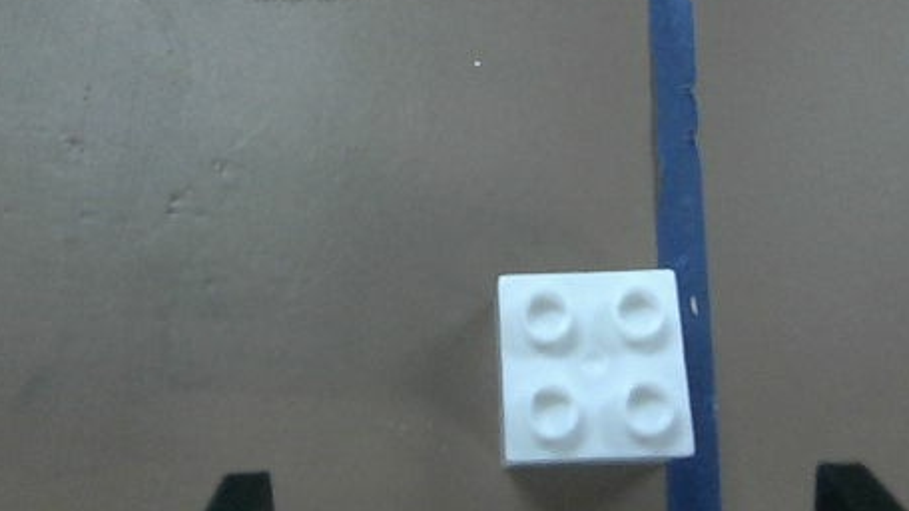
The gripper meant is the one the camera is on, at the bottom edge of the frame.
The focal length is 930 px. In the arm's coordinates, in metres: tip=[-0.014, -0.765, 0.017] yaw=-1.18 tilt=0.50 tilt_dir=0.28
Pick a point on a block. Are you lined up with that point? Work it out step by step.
Block: pixel (597, 368)
Where the gripper would land: (533, 501)
Error right in the image: about 0.011 m
Error up in the image: about 0.021 m
Image right, in the arm's axes = (cos(yaw), sin(yaw)) = (cos(-1.18), sin(-1.18)) = (0.381, -0.925)
Image up, in the arm's axes = (-sin(yaw), cos(yaw)) = (0.925, 0.381)
Move = error right * image right + error up * image up = 0.011 * (0.381, -0.925) + 0.021 * (0.925, 0.381) = (0.024, -0.002) m
New position = tip + move = (-0.014, -0.765) + (0.024, -0.002) = (0.010, -0.767) m
Distance to move = sqrt(0.024^2 + (-0.002)^2) = 0.024 m
Lined up (within 0.02 m)? 0.024 >= 0.02, so no
